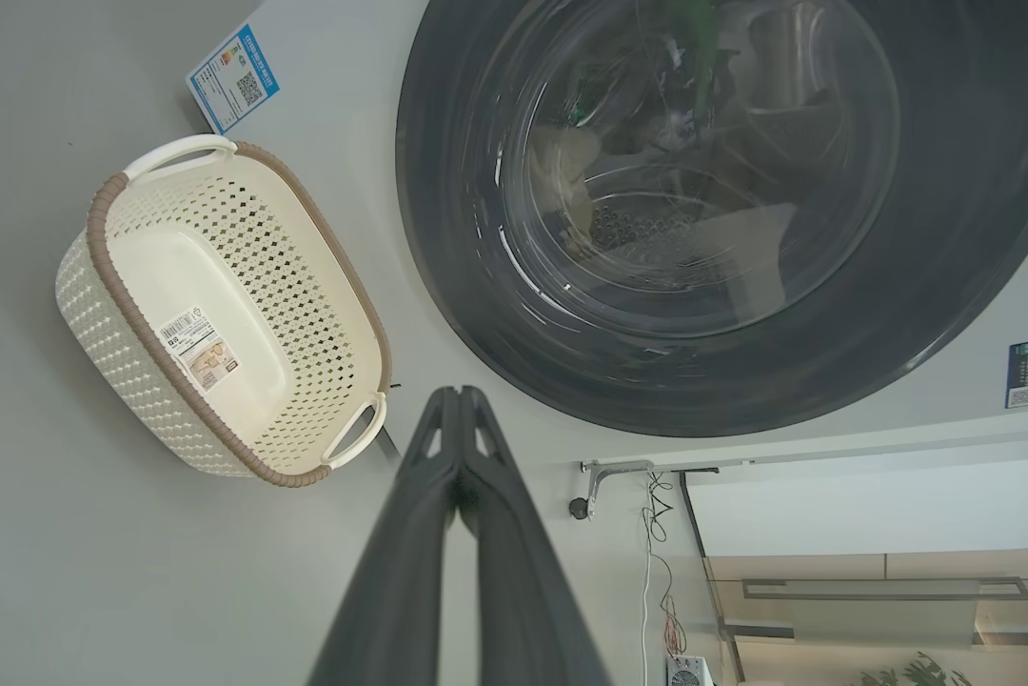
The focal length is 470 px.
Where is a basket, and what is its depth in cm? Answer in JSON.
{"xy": [216, 308], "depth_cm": 50.5}
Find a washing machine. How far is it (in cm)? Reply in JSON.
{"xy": [690, 206], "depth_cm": 43.3}
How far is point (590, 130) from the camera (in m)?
0.43
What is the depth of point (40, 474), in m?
0.35
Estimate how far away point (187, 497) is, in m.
0.44
